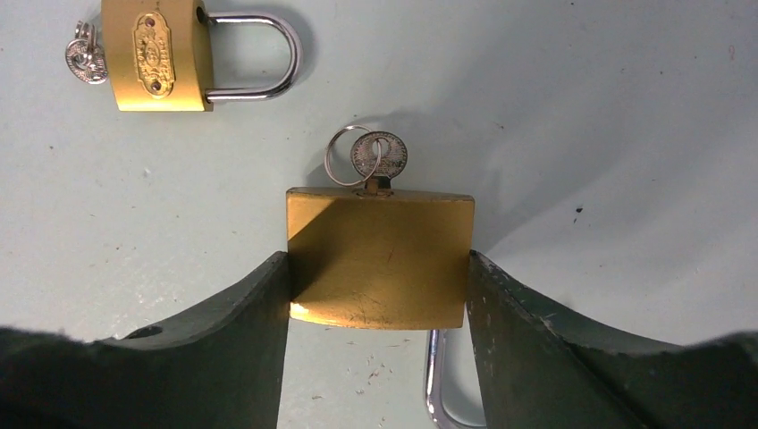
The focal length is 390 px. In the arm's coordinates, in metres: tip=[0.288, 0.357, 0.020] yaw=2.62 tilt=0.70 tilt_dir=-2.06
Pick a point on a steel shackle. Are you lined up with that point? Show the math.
Steel shackle: pixel (433, 385)
Spot straight below the gripper: (380, 260)
Offset right in the image ≈ 0.023 m
Offset up in the image ≈ -0.060 m
Image right, in the arm's axes = (cos(yaw), sin(yaw)) = (cos(2.62), sin(2.62)) = (-0.867, 0.498)
Image up, in the arm's axes = (-sin(yaw), cos(yaw)) = (-0.498, -0.867)
Move = offset right * image right + offset up * image up = 0.023 * (-0.867, 0.498) + (-0.060) * (-0.498, -0.867) = (0.010, 0.063) m
Target = tip + move = (0.288, 0.357) + (0.010, 0.063) = (0.298, 0.420) m
Length of the move = sqrt(0.010^2 + 0.063^2) = 0.064 m
Lined up (within 0.02 m)? 0.064 >= 0.02, so no
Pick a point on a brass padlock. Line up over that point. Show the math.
Brass padlock: pixel (379, 241)
Spot straight below the gripper: (380, 260)
Offset right in the image ≈ 0.000 m
Offset up in the image ≈ 0.010 m
Image right, in the arm's axes = (cos(yaw), sin(yaw)) = (cos(2.62), sin(2.62)) = (-0.867, 0.498)
Image up, in the arm's axes = (-sin(yaw), cos(yaw)) = (-0.498, -0.867)
Move = offset right * image right + offset up * image up = 0.000 * (-0.867, 0.498) + 0.010 * (-0.498, -0.867) = (-0.005, -0.009) m
Target = tip + move = (0.288, 0.357) + (-0.005, -0.009) = (0.283, 0.348) m
Length of the move = sqrt((-0.005)^2 + (-0.009)^2) = 0.010 m
Lined up to begin with (within 0.02 m)? 0.010 < 0.02, so yes
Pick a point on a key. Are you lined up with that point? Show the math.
Key: pixel (378, 157)
Spot straight below the gripper: (380, 260)
Offset right in the image ≈ 0.000 m
Offset up in the image ≈ 0.039 m
Image right, in the arm's axes = (cos(yaw), sin(yaw)) = (cos(2.62), sin(2.62)) = (-0.867, 0.498)
Image up, in the arm's axes = (-sin(yaw), cos(yaw)) = (-0.498, -0.867)
Move = offset right * image right + offset up * image up = 0.000 * (-0.867, 0.498) + 0.039 * (-0.498, -0.867) = (-0.019, -0.034) m
Target = tip + move = (0.288, 0.357) + (-0.019, -0.034) = (0.269, 0.323) m
Length of the move = sqrt((-0.019)^2 + (-0.034)^2) = 0.039 m
Lined up (within 0.02 m)? 0.039 >= 0.02, so no
